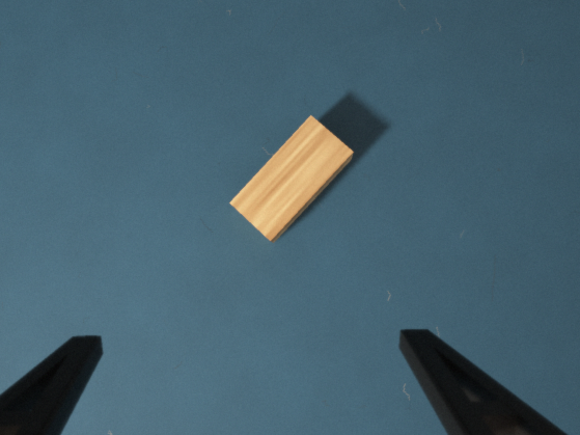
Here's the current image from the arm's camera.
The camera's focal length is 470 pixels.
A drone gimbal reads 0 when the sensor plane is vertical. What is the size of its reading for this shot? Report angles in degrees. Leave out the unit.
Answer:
83
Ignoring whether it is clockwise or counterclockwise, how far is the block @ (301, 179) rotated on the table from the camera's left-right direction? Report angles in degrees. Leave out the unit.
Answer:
47
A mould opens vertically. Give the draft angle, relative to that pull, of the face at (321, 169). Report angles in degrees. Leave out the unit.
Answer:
90
